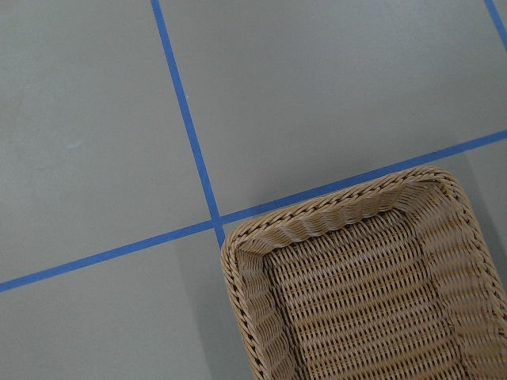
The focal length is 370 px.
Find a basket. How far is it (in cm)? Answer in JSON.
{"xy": [368, 280], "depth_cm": 40.3}
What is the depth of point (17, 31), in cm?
48.2
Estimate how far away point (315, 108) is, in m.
0.45
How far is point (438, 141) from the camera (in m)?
0.44
